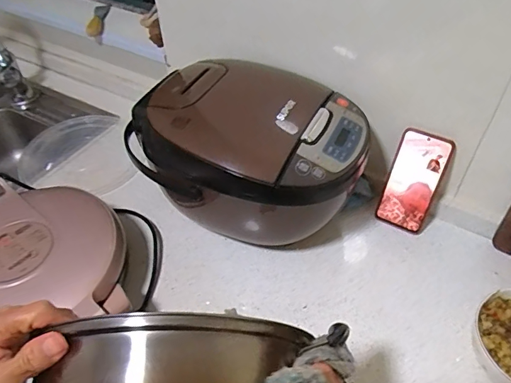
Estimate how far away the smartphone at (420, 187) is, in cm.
69.6
